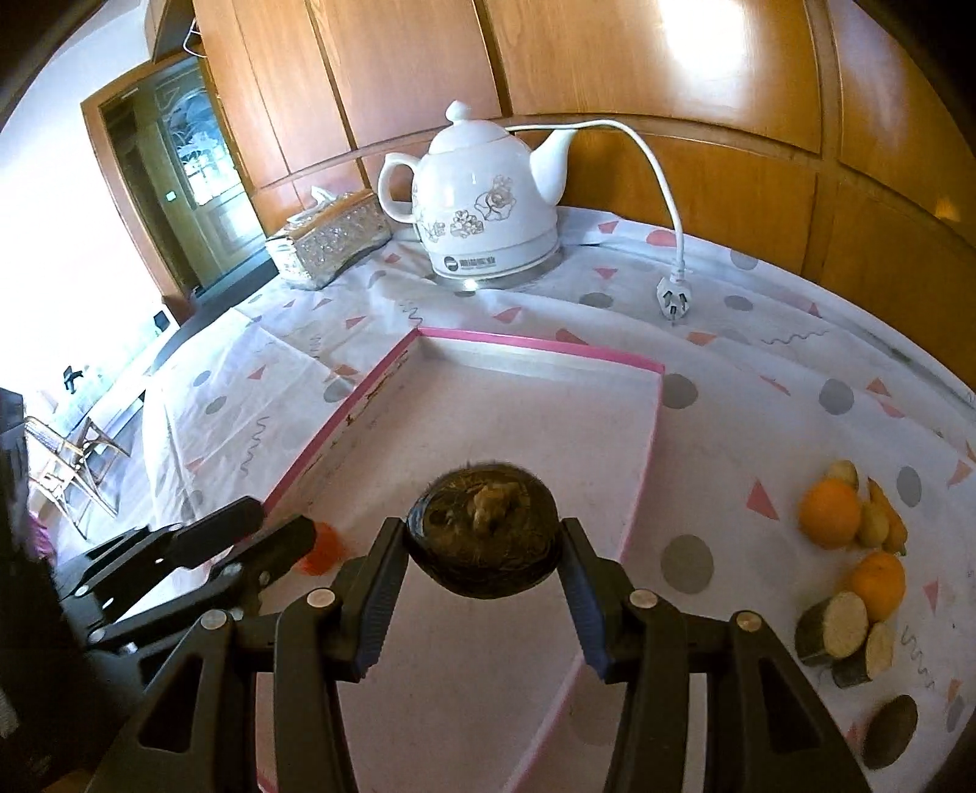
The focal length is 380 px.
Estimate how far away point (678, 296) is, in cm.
27.1
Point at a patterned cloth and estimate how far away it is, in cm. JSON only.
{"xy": [784, 381], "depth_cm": 20.2}
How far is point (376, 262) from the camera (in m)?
0.482
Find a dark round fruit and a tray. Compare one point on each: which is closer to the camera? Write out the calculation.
Dark round fruit: pixel (482, 535), depth ≈ 10.2 cm
Tray: pixel (465, 684), depth ≈ 13.9 cm
Depths: 10.2 < 13.9
Closer: dark round fruit
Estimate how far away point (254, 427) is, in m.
0.301
